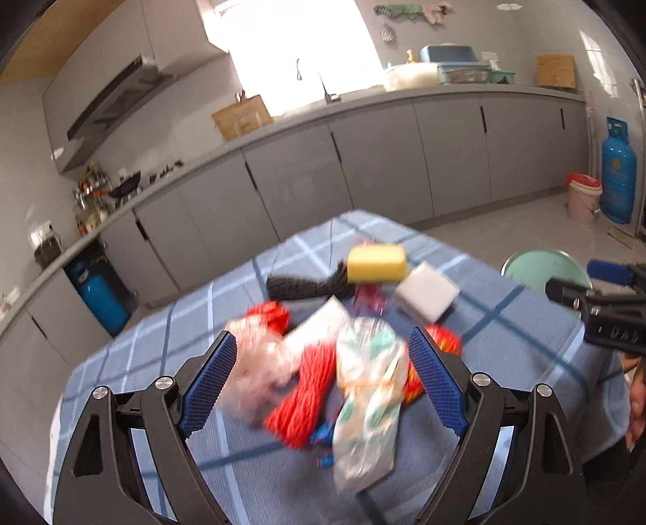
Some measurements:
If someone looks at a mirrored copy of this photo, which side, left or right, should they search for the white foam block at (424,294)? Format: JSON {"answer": "left"}
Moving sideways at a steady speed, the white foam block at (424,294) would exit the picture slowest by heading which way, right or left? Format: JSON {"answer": "left"}
